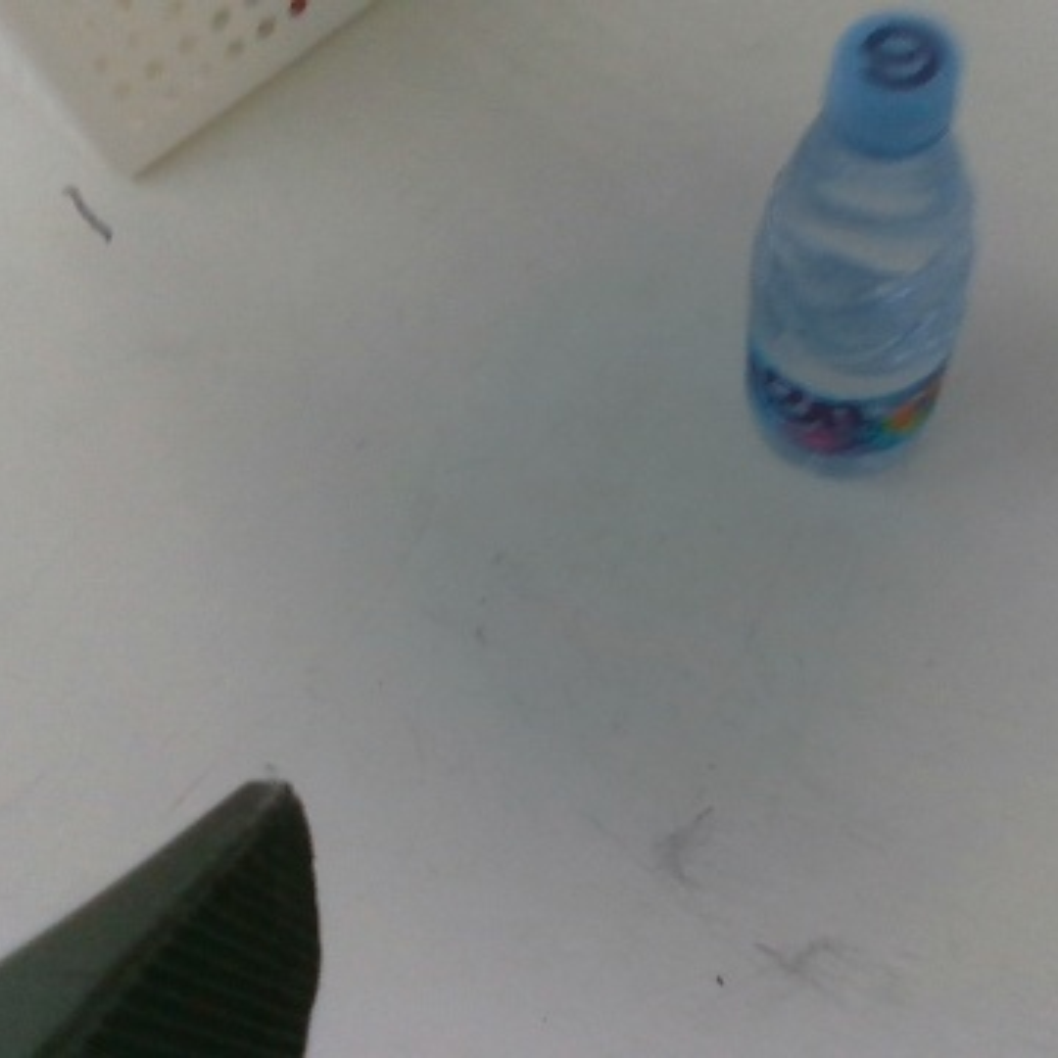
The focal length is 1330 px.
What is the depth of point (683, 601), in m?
0.430
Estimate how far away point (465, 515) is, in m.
0.447
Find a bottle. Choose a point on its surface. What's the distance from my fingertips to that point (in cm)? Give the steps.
Where the fingertips would meet: pixel (720, 880), depth ~ 11.9 cm
Bottle: pixel (865, 236), depth ~ 33.7 cm
Forward = object depth - fingertip depth = 33.7 - 11.9 = 21.8 cm
Right of the fingertips ~ 4.9 cm
Down from the fingertips ~ -10.5 cm
Total distance = sqrt(forward**2 + right**2 + down**2) = sqrt(21.8**2 + 4.9**2 + (-10.5)**2) = 24.7 cm
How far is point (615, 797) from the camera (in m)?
0.406
